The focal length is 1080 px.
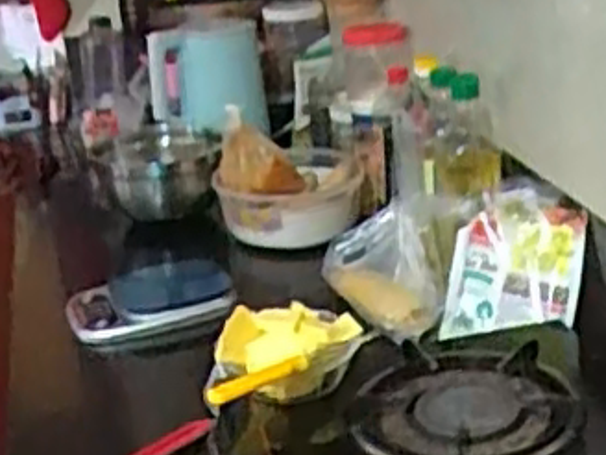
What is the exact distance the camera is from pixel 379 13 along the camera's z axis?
166.5 centimetres

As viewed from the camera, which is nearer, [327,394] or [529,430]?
[529,430]

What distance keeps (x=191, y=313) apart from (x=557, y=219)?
0.51 m

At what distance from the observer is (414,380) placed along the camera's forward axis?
3.268ft

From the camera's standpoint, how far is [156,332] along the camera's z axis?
1392mm

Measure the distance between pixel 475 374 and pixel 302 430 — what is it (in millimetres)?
173

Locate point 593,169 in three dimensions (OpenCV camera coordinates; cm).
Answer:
(36.2, -7.4, 132.2)

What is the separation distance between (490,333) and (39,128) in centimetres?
153.1

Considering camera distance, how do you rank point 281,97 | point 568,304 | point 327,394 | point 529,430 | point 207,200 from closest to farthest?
point 529,430, point 327,394, point 568,304, point 207,200, point 281,97

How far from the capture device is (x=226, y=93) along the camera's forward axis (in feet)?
6.60

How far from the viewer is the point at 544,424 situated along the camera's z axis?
89.5cm

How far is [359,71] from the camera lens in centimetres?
166.8

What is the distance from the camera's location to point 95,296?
1.54m

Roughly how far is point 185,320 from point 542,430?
59.8 centimetres

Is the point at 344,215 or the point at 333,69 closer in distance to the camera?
the point at 344,215

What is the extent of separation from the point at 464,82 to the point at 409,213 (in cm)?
17.5

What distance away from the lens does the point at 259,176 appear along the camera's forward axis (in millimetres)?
1660

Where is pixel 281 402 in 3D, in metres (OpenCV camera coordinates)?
(-0.020, 0.161, 0.994)

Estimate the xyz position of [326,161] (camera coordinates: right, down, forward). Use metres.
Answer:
(0.037, -0.101, 1.687)

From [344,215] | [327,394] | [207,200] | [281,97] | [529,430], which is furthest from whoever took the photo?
[281,97]

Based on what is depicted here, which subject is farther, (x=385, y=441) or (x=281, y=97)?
(x=281, y=97)

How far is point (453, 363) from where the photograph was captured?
1.00 m

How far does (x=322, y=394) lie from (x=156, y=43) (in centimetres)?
105.0
